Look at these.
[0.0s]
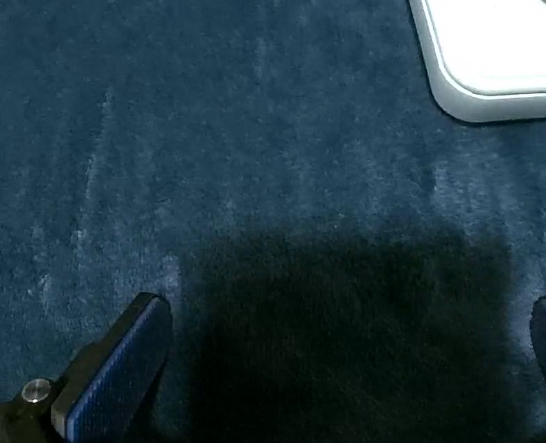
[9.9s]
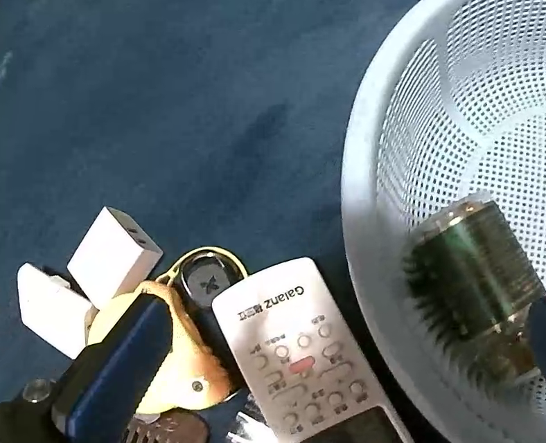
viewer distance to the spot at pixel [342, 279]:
21.3 centimetres
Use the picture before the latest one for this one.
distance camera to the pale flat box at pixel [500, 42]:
9.0 centimetres
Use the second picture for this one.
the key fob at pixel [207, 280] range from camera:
22.0 centimetres
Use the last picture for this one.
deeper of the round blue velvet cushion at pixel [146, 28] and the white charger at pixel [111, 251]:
The round blue velvet cushion
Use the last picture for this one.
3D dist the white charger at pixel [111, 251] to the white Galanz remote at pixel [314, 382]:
12.5 centimetres
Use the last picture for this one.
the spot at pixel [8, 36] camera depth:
33.0 centimetres
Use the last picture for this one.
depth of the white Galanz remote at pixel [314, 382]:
18.4 centimetres
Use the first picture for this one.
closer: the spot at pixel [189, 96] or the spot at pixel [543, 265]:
The spot at pixel [543, 265]
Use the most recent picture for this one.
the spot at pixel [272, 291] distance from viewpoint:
20.1 centimetres
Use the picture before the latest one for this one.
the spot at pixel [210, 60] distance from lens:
12.2 centimetres
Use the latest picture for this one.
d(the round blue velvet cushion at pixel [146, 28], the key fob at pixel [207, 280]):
19.6 centimetres
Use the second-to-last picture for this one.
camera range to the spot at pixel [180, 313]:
10.4 centimetres
